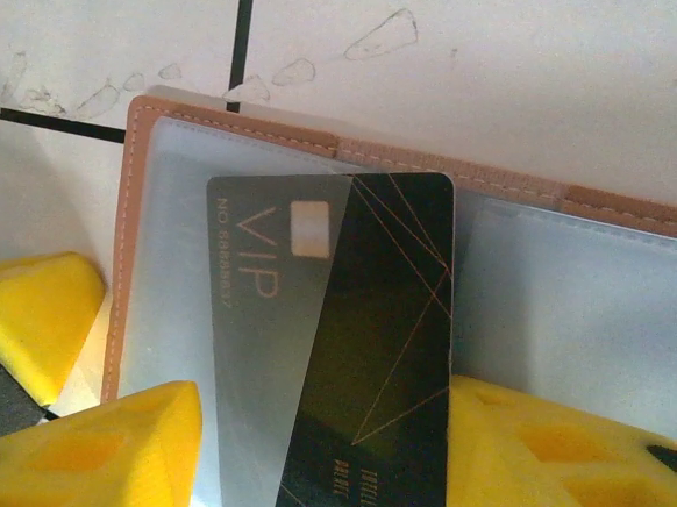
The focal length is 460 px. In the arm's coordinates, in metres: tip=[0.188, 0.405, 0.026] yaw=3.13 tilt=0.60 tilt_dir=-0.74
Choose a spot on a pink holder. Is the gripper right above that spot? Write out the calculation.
Pink holder: at (140, 242)
Where the gripper would land: (318, 401)
Gap right in the image ~ -0.058 m
Gap up in the image ~ 0.031 m
Image right, in the arm's axes = (cos(yaw), sin(yaw)) = (cos(3.13), sin(3.13)) = (-1.000, 0.012)
Image up, in the arm's axes = (-sin(yaw), cos(yaw)) = (-0.012, -1.000)
Move = gap right * image right + gap up * image up = -0.058 * (-1.000, 0.012) + 0.031 * (-0.012, -1.000) = (0.058, -0.032) m
New position = tip + move = (0.188, 0.405) + (0.058, -0.032) = (0.246, 0.373) m
Distance to move = sqrt(0.058**2 + (-0.032)**2) = 0.066 m
Lined up (within 0.02 m)? 0.066 >= 0.02, so no
